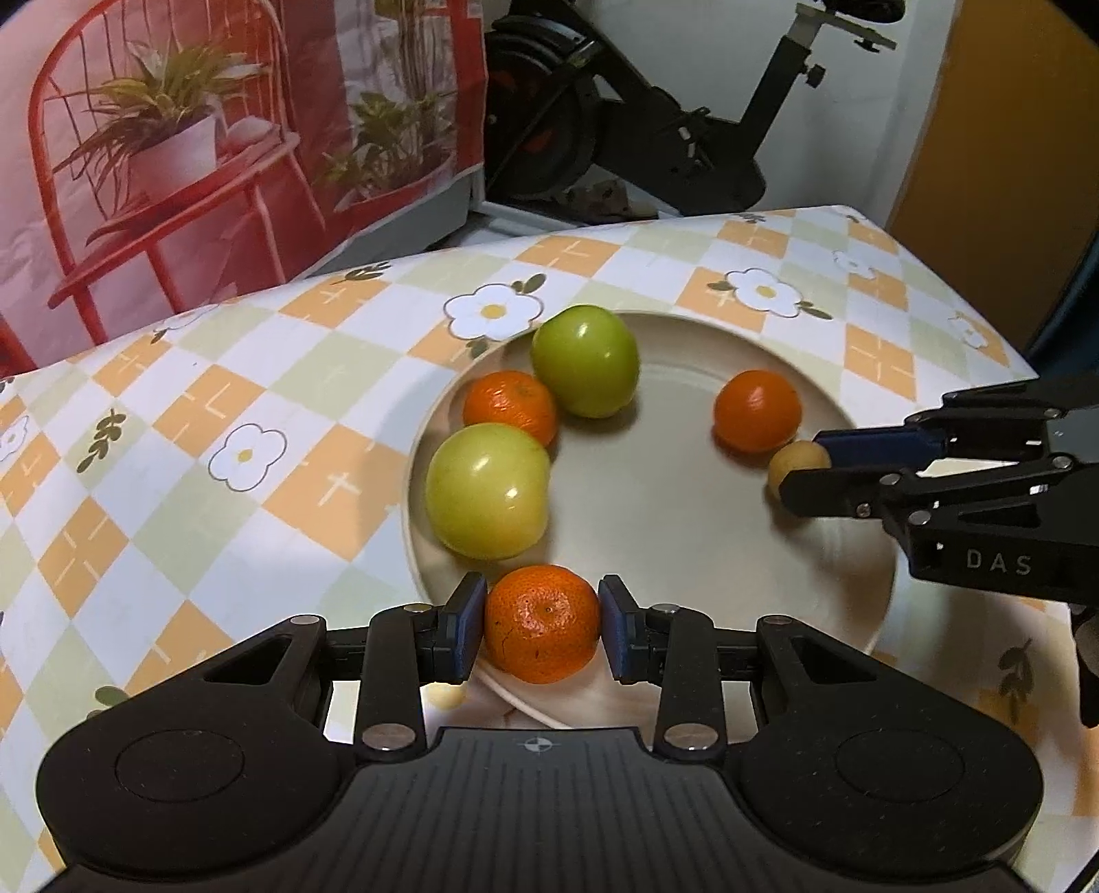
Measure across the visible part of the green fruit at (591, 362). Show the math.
Actual span ≈ 4.9 cm
Opposite edges: (553, 317), (626, 404)
Apparent span = √((626 − 553)² + (404 − 317)²) = 114 px
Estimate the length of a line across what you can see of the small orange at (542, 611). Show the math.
Actual span ≈ 3.5 cm
Opposite edges: (542, 564), (542, 683)
Apparent span = 683 − 564 = 119 px
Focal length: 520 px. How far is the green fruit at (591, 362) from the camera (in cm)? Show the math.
Distance = focal length × actual span / apparent span = 520 × 4.9 / 114 = 22.4 cm
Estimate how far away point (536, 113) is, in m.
0.99
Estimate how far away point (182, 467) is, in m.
0.22
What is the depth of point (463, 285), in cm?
30.5
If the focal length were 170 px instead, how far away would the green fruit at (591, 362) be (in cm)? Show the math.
Distance = focal length × actual span / apparent span = 170 × 4.9 / 114 = 7.3 cm
